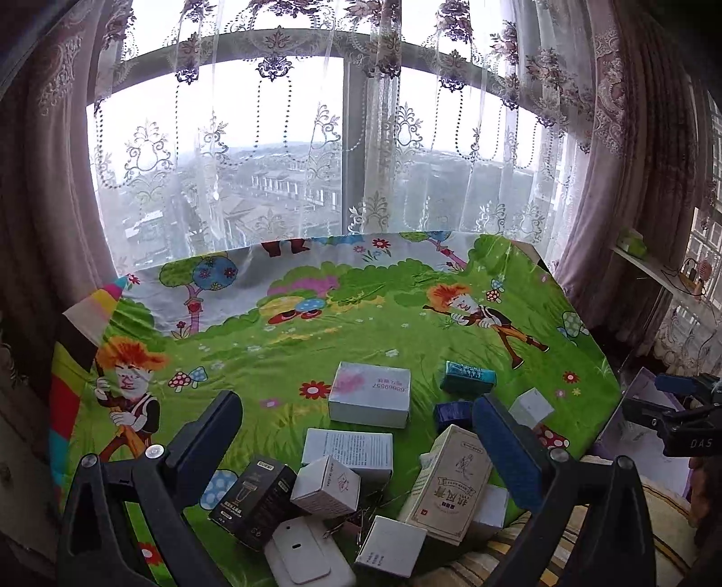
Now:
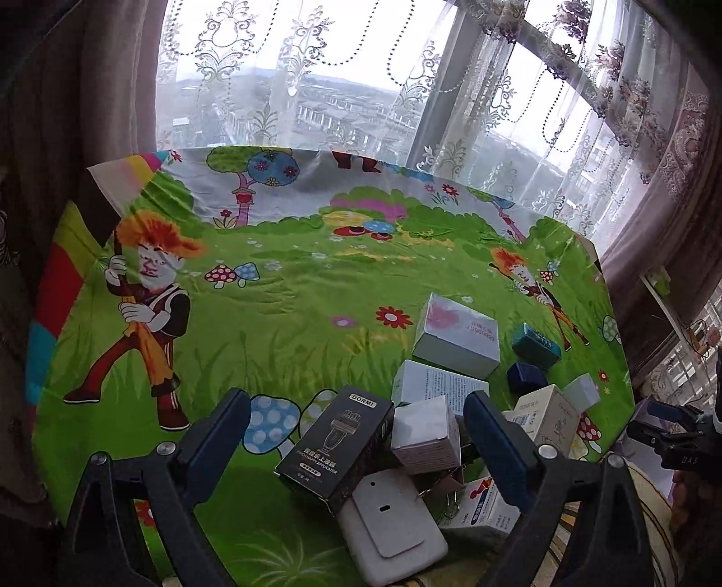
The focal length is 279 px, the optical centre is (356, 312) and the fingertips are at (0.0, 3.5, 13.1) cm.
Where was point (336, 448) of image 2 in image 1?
[243, 500]
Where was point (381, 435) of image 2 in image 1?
[284, 490]
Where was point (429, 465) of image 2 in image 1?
[329, 511]
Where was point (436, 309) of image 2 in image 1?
[344, 376]
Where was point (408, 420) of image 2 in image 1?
[302, 477]
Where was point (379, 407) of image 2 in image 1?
[275, 470]
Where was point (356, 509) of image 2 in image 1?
[275, 547]
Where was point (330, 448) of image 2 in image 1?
[239, 500]
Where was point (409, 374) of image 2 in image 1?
[310, 440]
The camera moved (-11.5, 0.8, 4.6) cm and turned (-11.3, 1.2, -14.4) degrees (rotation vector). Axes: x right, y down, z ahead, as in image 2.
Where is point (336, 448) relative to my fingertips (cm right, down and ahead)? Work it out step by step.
Match in image 1: (243, 500)
Lens distortion: too large to triangulate
Depth by eye ≈ 15.2 cm
Right of the camera ≈ -1.2 cm
Down from the camera ≈ 8.1 cm
From the fingertips = (right, down, depth) − fingertips = (-1.2, 8.1, 15.2) − (0.0, 3.5, 13.1) = (-1.2, 4.6, 2.1) cm
Would the fingertips close on that exact spot? no
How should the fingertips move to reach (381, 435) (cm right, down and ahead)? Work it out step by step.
Match in image 1: (284, 490)
Lens distortion: too large to triangulate
Depth by eye ≈ 17.4 cm
Right of the camera ≈ 1.7 cm
Down from the camera ≈ 8.3 cm
From the fingertips = (right, down, depth) − fingertips = (1.7, 8.3, 17.4) − (0.0, 3.5, 13.1) = (1.7, 4.8, 4.3) cm
Would the fingertips close on that exact spot? no
